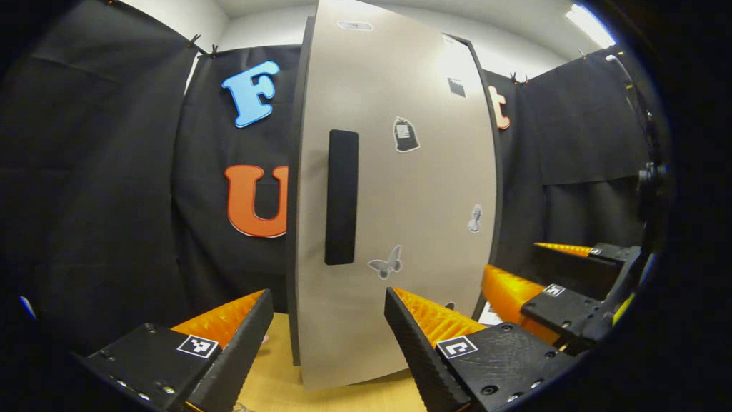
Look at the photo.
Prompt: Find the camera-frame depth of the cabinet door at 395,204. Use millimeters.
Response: 344 millimeters

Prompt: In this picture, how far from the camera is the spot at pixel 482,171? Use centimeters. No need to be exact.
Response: 37 centimeters

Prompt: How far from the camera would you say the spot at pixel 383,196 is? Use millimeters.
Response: 341 millimeters

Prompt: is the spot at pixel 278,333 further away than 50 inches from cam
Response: no

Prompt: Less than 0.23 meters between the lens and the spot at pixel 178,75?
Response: no

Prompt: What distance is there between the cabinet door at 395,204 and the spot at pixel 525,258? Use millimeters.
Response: 1044 millimeters

